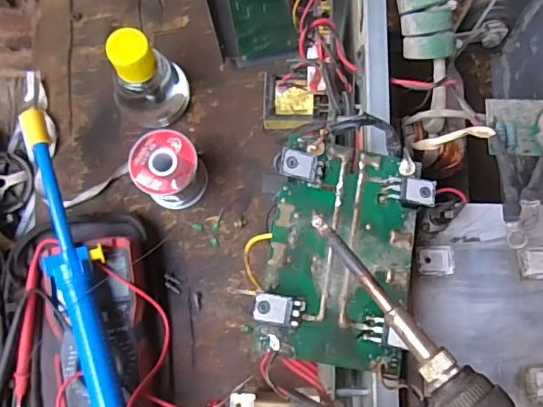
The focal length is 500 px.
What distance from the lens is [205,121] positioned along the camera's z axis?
1.808 ft

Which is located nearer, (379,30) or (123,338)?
(379,30)

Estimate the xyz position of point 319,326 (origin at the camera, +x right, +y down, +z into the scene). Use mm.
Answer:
(27, 69, 281)

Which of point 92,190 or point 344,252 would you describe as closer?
point 344,252

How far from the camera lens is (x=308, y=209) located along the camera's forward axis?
0.963 ft

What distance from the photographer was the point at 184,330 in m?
0.500

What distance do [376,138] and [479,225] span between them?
0.105 m

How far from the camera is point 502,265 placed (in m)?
0.353

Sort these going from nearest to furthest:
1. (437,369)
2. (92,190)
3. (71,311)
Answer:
1. (437,369)
2. (71,311)
3. (92,190)

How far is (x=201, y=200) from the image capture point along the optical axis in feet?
1.741

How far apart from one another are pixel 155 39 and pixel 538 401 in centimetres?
50.7

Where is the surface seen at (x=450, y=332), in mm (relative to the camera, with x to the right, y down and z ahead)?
(125, 89, 347)

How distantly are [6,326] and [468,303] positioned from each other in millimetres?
410

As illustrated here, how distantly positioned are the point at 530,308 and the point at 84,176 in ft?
1.434

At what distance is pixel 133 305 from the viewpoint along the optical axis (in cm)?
46.4

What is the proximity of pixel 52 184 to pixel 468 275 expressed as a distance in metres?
0.361

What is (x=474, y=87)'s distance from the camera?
1.804 ft

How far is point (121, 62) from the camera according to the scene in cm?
45.5

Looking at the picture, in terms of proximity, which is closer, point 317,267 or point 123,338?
point 317,267

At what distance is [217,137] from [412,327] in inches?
15.79

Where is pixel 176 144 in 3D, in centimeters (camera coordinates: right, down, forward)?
(-8.9, -5.5, 47.5)

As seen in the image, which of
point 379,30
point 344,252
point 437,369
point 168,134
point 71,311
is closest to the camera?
point 437,369

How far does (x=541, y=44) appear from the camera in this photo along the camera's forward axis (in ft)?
1.526
